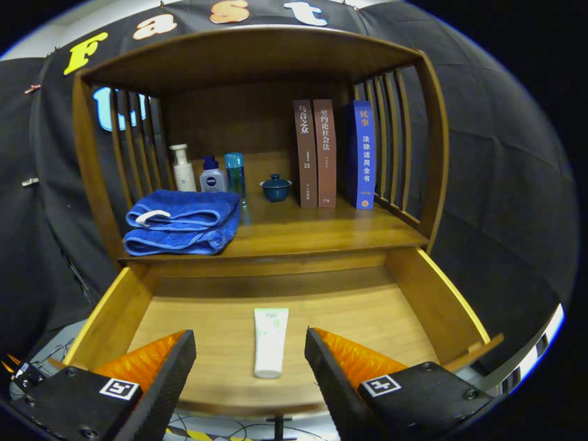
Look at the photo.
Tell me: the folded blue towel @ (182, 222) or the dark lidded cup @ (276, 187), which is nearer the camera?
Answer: the folded blue towel
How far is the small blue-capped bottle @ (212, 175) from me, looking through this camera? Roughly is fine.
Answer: 499mm
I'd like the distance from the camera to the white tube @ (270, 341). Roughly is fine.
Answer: 284mm
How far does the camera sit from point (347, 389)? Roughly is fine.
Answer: 68mm
